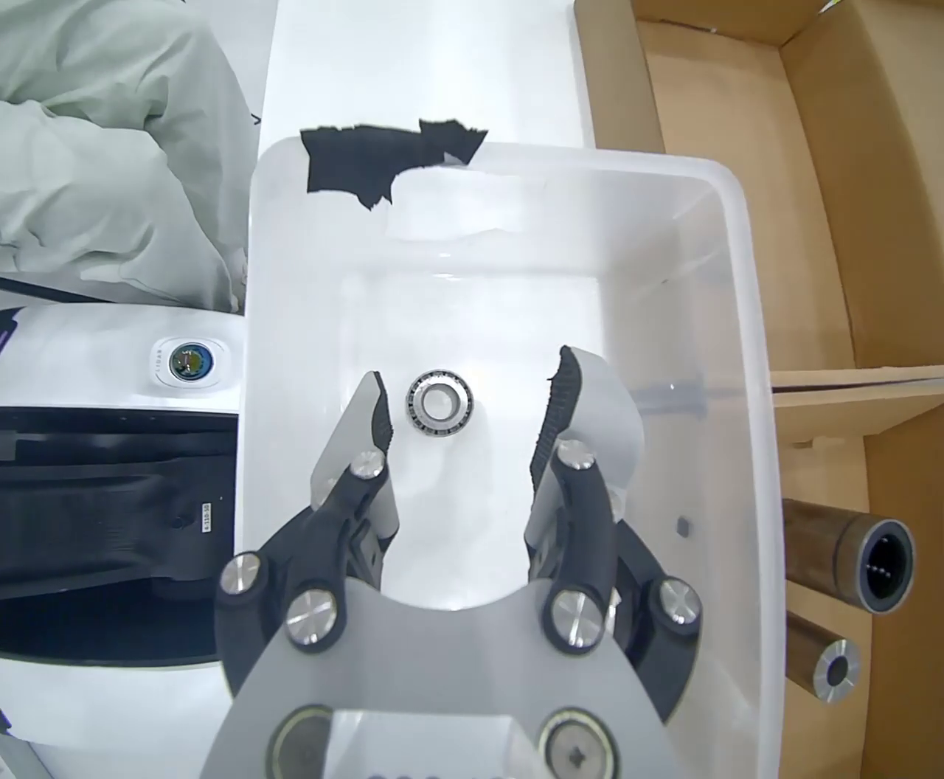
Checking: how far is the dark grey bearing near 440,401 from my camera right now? Around 21.2 cm.
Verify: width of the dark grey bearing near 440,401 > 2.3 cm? Yes.
